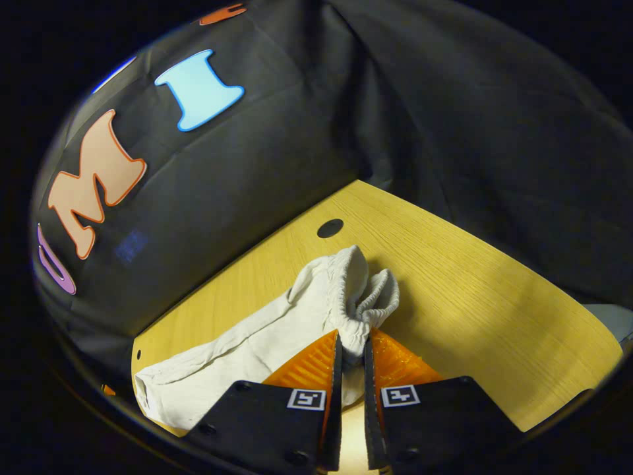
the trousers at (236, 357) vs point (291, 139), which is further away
Point (291, 139) is deeper.
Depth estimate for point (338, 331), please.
11.3 centimetres or so.
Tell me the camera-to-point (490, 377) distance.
Roughly 8.7 centimetres from the viewpoint.
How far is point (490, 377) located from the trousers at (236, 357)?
My estimate is 25.9 centimetres.
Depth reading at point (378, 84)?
Roughly 39.4 centimetres.
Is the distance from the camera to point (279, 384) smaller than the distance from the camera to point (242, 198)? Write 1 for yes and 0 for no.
1
